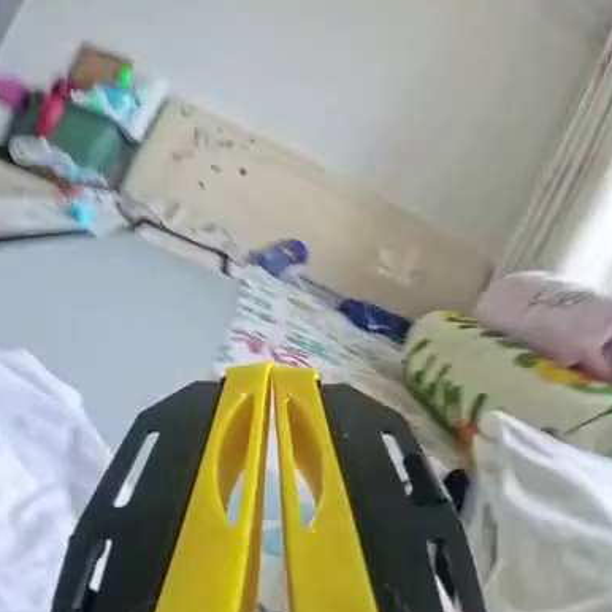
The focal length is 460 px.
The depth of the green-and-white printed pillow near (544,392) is 107 centimeters.
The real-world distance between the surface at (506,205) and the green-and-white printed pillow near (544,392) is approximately 249 centimeters.
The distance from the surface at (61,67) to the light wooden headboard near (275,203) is 186 centimeters.
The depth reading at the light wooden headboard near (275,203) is 305 centimeters.
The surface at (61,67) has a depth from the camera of 280 centimeters.
